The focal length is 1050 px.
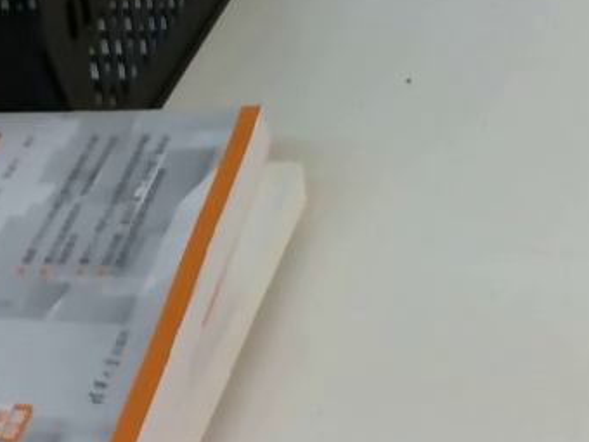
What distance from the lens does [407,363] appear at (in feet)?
1.18

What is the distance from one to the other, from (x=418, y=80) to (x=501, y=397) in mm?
190

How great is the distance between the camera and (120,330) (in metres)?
0.33

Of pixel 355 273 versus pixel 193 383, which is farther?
pixel 355 273

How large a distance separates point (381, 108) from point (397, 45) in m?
0.05

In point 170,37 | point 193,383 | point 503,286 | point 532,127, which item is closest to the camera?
point 193,383

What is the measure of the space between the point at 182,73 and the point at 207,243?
0.19m

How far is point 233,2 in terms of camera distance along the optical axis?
0.57 metres

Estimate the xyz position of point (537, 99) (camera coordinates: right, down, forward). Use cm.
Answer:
(10.6, -5.3, 46.2)

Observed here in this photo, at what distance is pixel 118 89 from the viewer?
47.0 cm

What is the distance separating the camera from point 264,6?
56.2 cm

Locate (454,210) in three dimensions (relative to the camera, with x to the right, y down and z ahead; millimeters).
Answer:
(63, -4, 416)

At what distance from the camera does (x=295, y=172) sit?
0.41 metres

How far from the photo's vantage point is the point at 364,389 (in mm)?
354

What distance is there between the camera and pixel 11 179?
1.324 feet

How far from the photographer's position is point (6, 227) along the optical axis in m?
0.38

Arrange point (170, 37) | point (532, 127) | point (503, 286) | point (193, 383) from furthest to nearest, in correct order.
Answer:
point (170, 37)
point (532, 127)
point (503, 286)
point (193, 383)

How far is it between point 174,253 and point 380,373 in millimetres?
82

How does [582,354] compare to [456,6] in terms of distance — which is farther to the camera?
[456,6]

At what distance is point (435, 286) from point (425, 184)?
2.35 inches

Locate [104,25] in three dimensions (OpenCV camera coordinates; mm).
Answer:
(-82, -84, 455)

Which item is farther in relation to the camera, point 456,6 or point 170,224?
point 456,6

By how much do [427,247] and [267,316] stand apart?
0.221 ft
